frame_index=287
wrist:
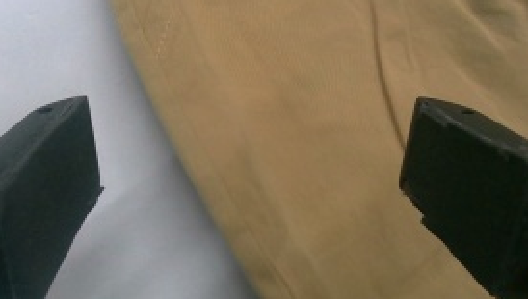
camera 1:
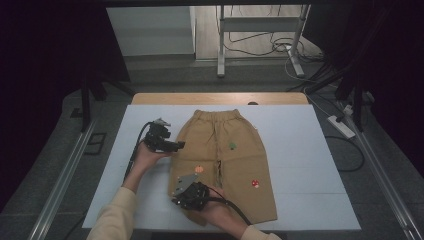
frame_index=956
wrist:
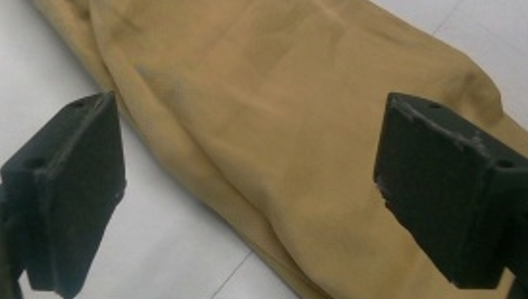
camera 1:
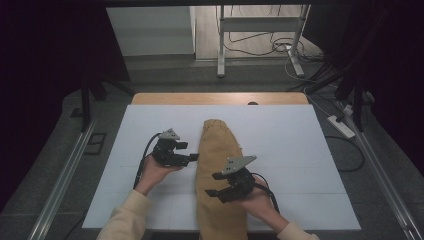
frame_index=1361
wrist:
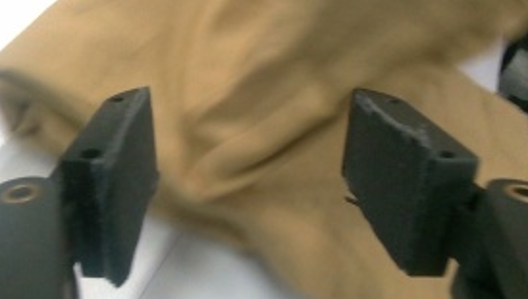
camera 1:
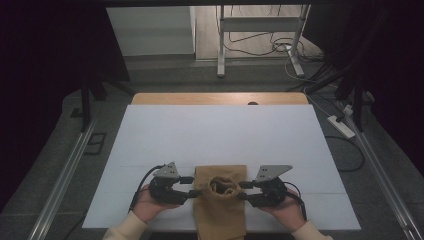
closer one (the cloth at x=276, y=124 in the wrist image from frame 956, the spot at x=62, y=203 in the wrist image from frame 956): spot at x=62, y=203 in the wrist image from frame 956
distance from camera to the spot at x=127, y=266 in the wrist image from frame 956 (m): 0.150
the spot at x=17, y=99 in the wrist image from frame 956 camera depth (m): 0.171
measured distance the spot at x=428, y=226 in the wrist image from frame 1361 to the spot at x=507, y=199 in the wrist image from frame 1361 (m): 0.015
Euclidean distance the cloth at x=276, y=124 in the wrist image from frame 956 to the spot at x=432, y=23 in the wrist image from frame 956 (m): 0.166
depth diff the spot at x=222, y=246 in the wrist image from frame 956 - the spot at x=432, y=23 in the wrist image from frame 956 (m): -0.114
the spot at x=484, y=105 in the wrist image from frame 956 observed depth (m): 0.244
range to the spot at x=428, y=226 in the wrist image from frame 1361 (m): 0.085
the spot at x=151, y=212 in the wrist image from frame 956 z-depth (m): 0.164
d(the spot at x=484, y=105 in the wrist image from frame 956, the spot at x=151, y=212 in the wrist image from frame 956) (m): 0.191
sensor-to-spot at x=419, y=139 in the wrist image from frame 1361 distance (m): 0.086
